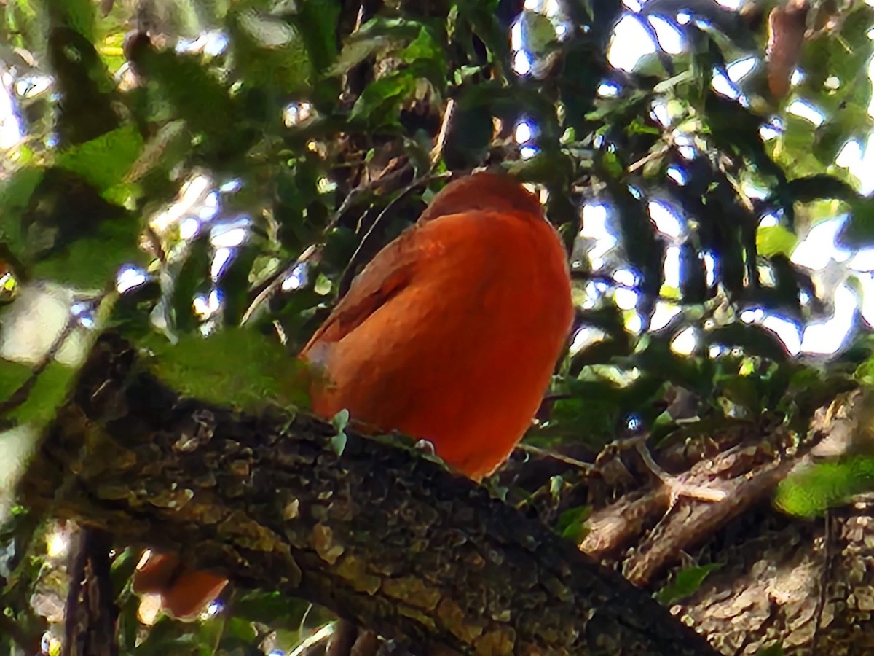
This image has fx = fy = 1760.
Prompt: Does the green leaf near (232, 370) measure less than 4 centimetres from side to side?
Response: Yes.

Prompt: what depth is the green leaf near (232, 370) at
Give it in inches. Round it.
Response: Approx. 18 inches.

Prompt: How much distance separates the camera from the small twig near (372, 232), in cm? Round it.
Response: Approx. 69 centimetres.

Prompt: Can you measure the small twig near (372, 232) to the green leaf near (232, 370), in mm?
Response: Approx. 242 millimetres.

